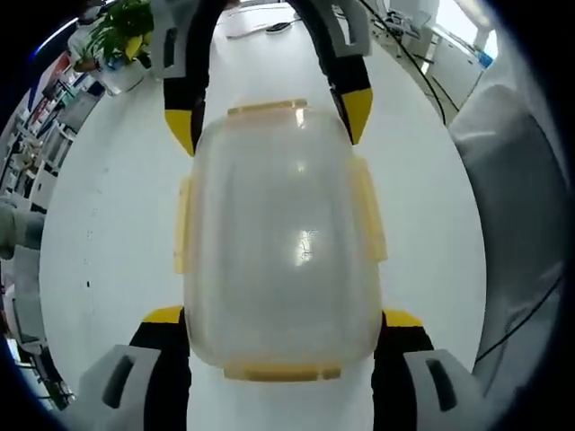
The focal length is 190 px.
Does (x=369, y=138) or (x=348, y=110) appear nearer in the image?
(x=348, y=110)

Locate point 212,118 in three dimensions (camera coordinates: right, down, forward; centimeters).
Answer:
(-10.5, -14.9, 23.0)

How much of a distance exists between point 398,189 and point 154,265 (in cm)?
28.1

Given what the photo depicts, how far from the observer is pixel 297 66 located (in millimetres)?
257

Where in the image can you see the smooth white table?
(108, 234)

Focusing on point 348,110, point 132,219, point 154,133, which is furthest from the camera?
point 154,133

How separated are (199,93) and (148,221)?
0.17m

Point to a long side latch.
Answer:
(368, 211)

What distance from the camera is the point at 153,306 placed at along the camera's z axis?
6.32 inches

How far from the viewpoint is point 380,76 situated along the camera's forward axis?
0.786ft

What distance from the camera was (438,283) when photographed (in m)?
0.14

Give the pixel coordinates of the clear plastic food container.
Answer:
[280, 241]

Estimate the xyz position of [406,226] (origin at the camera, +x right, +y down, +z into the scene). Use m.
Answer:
(0.121, 0.005, 0.163)

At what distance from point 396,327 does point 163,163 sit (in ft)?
0.97

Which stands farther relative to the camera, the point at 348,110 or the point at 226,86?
the point at 226,86

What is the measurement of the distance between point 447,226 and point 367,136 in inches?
5.66

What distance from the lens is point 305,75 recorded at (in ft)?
0.80

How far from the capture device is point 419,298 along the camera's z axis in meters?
0.14

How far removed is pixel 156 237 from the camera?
0.18 m

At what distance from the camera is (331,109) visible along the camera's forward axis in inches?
8.42
